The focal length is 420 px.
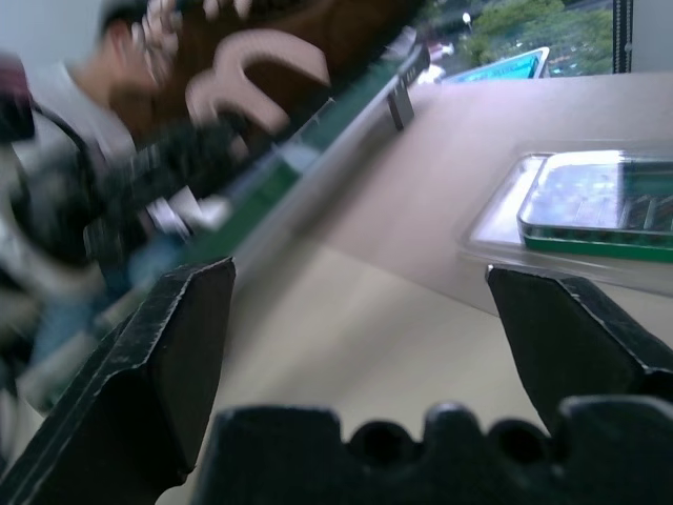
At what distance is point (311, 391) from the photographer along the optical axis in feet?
1.079

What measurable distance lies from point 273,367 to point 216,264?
292mm

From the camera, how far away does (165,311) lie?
66 millimetres

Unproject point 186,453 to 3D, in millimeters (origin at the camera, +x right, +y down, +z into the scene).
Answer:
(-23, 32, 66)

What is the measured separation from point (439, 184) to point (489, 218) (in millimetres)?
95

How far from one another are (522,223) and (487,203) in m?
0.066

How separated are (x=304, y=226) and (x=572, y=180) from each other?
0.956ft

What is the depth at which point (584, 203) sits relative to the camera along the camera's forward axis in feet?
1.084

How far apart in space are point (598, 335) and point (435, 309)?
11.03 inches

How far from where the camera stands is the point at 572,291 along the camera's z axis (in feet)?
0.239

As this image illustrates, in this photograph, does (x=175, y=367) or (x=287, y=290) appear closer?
(x=175, y=367)

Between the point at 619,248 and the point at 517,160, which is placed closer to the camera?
the point at 619,248

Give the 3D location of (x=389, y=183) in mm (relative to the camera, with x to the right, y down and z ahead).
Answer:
(72, -85, 515)

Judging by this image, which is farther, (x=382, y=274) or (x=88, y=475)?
(x=382, y=274)

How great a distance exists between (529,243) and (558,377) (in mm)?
289

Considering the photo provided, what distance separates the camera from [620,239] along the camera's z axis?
11.53 inches

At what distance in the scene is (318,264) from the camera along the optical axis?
0.450m

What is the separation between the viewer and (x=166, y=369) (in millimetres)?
61

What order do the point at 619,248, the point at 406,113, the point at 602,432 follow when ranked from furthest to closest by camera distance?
1. the point at 406,113
2. the point at 619,248
3. the point at 602,432

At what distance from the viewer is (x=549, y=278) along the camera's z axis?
0.256 ft

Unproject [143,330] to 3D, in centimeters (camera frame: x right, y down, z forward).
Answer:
(-2.9, 1.2, 6.3)

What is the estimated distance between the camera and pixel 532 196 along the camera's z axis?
0.366 meters

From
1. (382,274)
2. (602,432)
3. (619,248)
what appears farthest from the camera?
(382,274)
